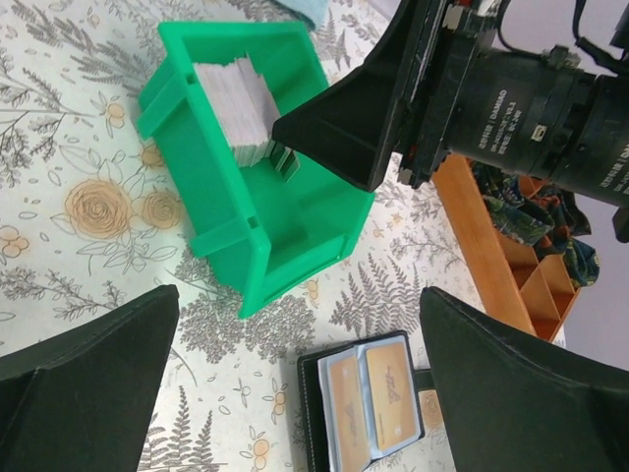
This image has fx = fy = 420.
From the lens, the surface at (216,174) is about 25.6 cm away.
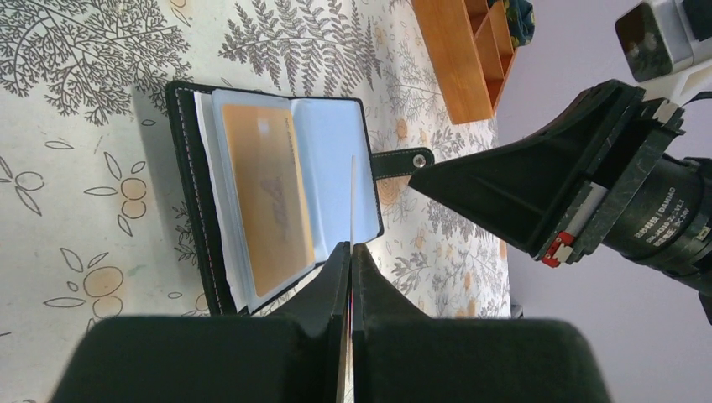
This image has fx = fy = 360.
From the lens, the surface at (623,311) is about 57.1 cm away.
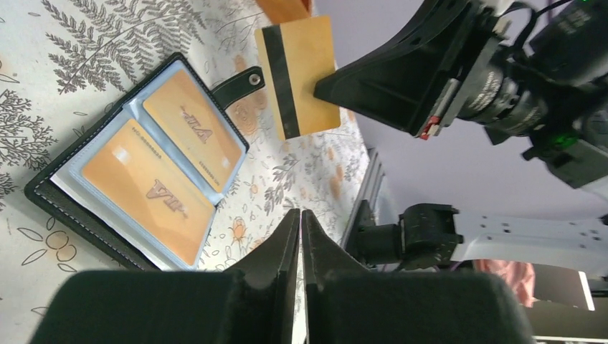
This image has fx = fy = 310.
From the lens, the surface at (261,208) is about 30.7 cm away.
